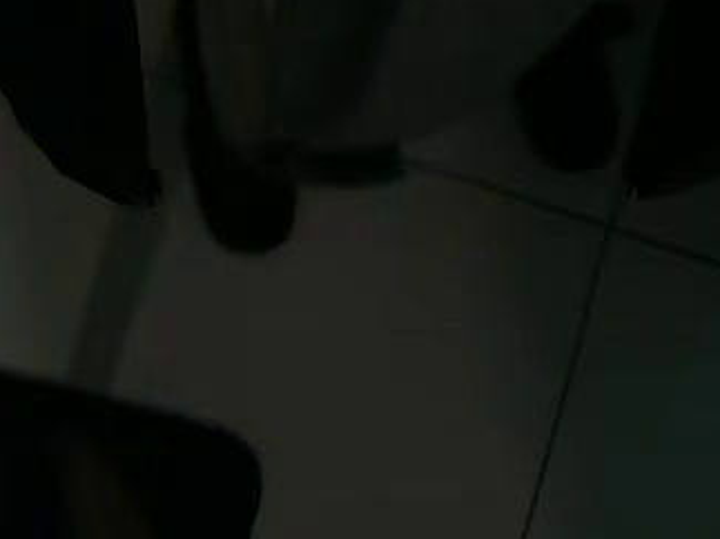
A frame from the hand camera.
pixel column 137, row 399 depth - 60.8 cm
pixel column 507, row 165 observed depth - 66.2 cm
camera-to-pixel column 215, row 390 distance - 61.8 cm
direct distance pixel column 137, row 399–pixel column 636, row 321 - 37.6 cm
pixel column 549, row 217 distance from lens - 66.7 cm
pixel column 636, row 321 camera distance - 67.9 cm
spatial distance pixel column 302, row 422 to pixel column 549, row 217 - 23.9 cm
pixel column 444, row 417 camera range - 65.1 cm
